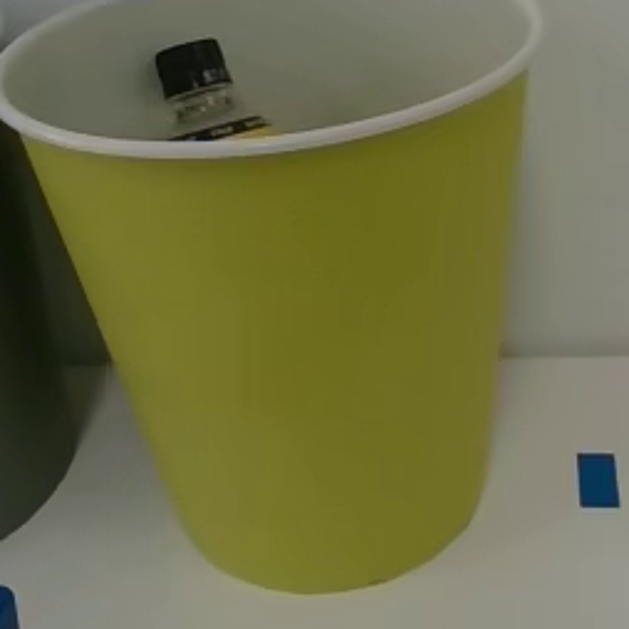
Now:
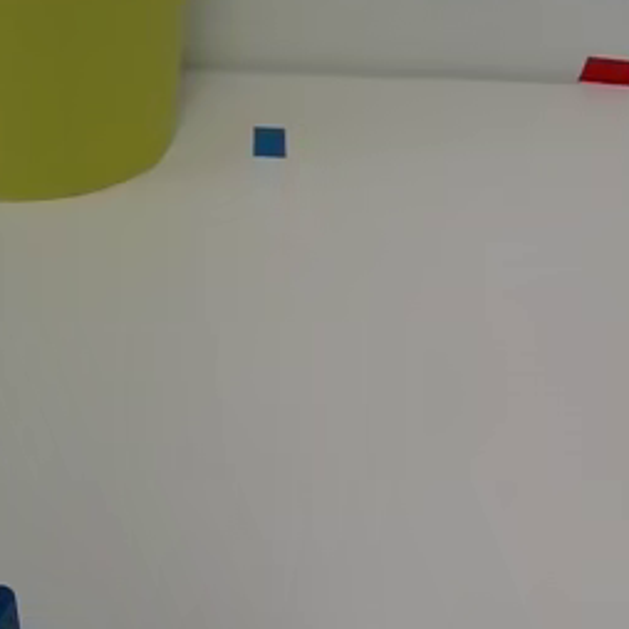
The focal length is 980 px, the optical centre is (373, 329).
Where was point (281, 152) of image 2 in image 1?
[610, 499]
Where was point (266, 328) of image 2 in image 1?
out of view
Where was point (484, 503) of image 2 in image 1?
out of view
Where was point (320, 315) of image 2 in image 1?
out of view
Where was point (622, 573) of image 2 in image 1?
out of view
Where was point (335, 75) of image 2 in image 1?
out of view
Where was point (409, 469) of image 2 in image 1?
out of view
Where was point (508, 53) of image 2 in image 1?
out of view
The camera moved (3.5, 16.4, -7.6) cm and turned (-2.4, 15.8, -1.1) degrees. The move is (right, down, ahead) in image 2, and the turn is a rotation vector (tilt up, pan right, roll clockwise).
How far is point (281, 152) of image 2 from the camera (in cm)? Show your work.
Same point in image 1: (610, 499)
Lens distortion: small
Corrected for the turn = (610, 499) rotated by (2.4, -15.8, 1.1) degrees = (332, 455)
Shift in y = 455 - 152 = 303 px
Pixels from centre = 455 - 329 = 126 px
Depth = (focal length * move down - pixels from centre * move ahead) / shift = (980 * 16.4 - 126 * (-7.6)) / 303 = (16072 - (-957.6)) / 303 = 17029.6 / 303 = 56.2 cm
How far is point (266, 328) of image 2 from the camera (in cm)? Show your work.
Same point in image 1: out of view, so can't triangulate
Depth by eye ~ 42.9 cm
